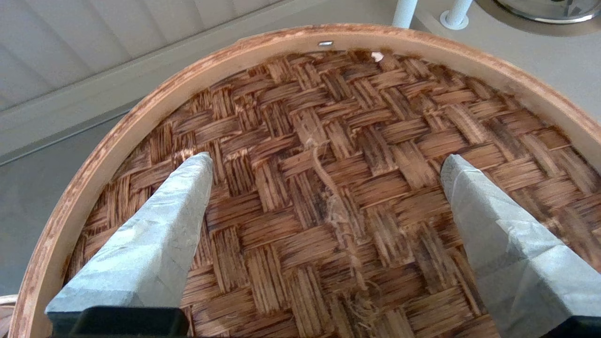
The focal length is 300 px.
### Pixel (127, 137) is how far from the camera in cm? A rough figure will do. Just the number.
17

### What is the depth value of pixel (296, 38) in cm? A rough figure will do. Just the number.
19

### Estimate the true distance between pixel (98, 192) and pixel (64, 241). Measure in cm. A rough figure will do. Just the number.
3

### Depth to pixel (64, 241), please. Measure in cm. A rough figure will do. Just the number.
14

